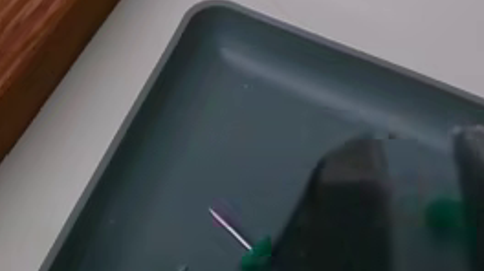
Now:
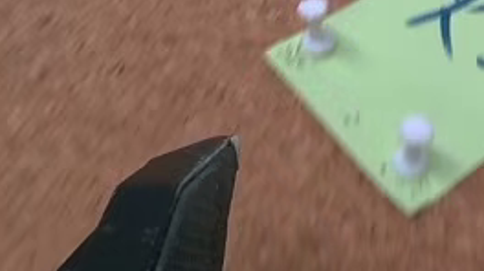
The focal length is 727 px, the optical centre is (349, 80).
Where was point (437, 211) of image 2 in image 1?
out of view
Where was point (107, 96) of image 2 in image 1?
out of view
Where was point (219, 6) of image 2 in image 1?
out of view
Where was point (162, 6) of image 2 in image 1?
out of view
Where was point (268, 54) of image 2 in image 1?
out of view
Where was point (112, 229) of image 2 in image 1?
on the gripper
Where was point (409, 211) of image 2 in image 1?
out of view
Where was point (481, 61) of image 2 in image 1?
out of view
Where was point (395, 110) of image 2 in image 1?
out of view
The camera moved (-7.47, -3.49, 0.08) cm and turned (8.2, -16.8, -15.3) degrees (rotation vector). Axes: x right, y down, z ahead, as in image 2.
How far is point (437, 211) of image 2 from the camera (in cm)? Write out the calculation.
Match in image 1: out of view, so can't triangulate
Depth by eye: about 14.2 cm
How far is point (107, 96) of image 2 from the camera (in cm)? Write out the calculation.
Match in image 1: out of view, so can't triangulate
Depth by eye: about 15.1 cm
